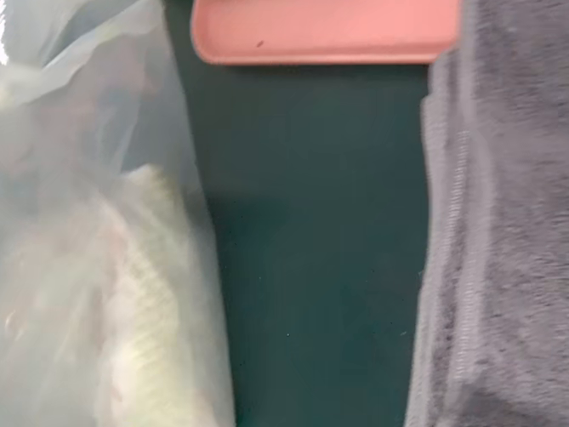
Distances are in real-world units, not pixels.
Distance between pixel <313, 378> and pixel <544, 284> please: 0.156 m
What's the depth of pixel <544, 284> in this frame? 0.201 m
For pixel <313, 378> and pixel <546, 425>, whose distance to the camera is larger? pixel <313, 378>
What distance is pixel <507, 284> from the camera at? 0.212 m
